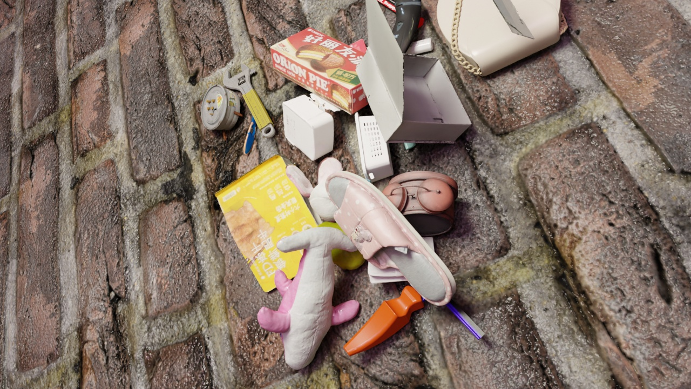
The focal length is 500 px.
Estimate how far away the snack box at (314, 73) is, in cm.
98.9
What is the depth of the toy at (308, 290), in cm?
85.9
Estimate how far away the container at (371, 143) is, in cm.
93.2
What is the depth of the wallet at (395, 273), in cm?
84.1
